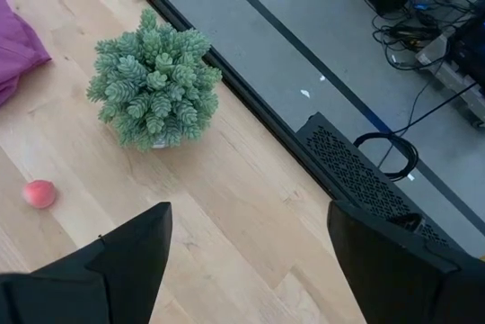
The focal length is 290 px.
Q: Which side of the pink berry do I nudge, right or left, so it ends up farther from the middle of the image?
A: right
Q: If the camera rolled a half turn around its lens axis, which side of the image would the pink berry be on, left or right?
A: right
